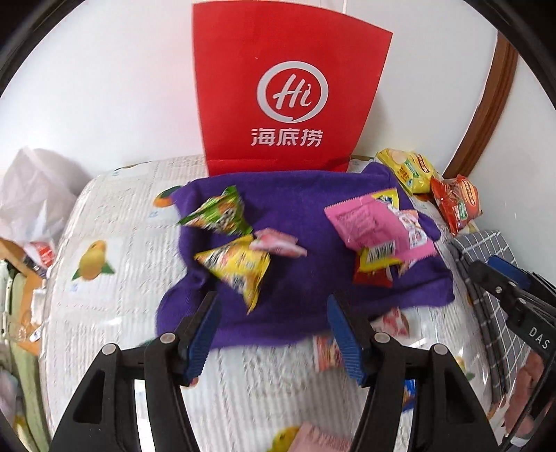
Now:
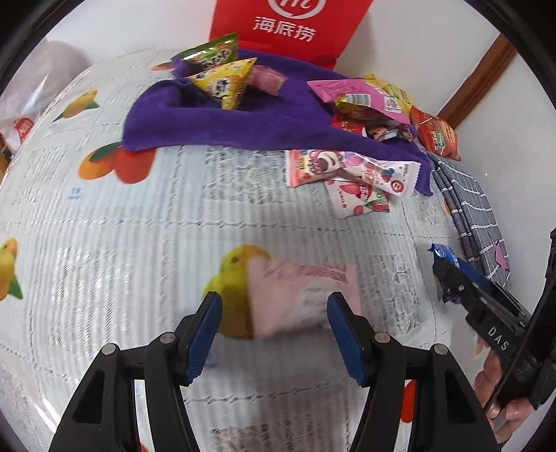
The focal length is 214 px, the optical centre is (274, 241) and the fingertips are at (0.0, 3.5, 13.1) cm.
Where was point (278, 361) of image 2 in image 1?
out of view
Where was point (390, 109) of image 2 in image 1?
[415, 243]
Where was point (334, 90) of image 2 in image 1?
[355, 227]
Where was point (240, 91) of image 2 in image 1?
[259, 284]
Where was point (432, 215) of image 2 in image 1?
[452, 322]
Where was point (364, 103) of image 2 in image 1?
[388, 254]
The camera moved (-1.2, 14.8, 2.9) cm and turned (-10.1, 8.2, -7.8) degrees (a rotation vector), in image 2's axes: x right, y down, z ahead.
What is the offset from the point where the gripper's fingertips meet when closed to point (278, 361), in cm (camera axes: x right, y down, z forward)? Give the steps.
In image 1: out of view, so can't triangulate
Estimated depth ≈ 12.0 cm
Right of the camera ≈ 0.2 cm
Down from the camera ≈ 7.5 cm
From the fingertips = (right, down, depth) - fingertips = (0.2, 7.5, 12.0) - (0.0, 3.5, 13.1) = (0.2, 4.0, -1.1) cm
Would the fingertips close on that exact spot? no
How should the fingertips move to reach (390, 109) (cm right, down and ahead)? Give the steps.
In image 1: (415, 243)
Lens distortion: too large to triangulate
Estimated depth ≈ 19.8 cm
Right of the camera ≈ 14.2 cm
Down from the camera ≈ -16.4 cm
From the fingertips = (right, down, depth) - fingertips = (14.2, -16.4, 19.8) - (0.0, 3.5, 13.1) = (14.2, -19.9, 6.7) cm
Would the fingertips close on that exact spot? no
